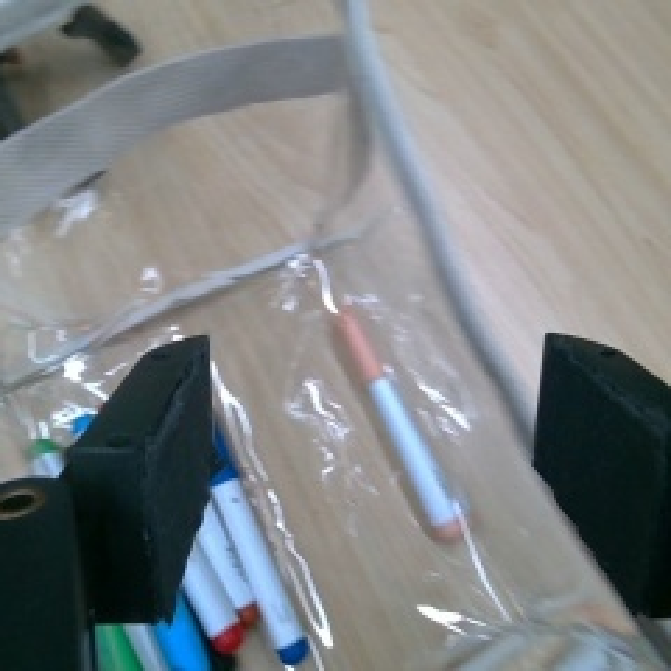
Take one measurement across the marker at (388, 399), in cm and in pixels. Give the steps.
Physical size ≈ 14.1 cm
Edges: (345, 305), (455, 541)
Size in pixels = √((455 - 345)² + (541 - 305)²) = 260 px
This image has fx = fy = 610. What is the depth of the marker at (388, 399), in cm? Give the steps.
Depth = focal length × physical size / size in pixels = 610 × 14.1 / 260 = 33.1 cm
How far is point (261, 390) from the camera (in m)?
0.33
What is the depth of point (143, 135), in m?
0.22
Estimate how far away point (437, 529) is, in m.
0.32
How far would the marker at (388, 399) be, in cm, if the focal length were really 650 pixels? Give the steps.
Depth = focal length × physical size / size in pixels = 650 × 14.1 / 260 = 35.2 cm
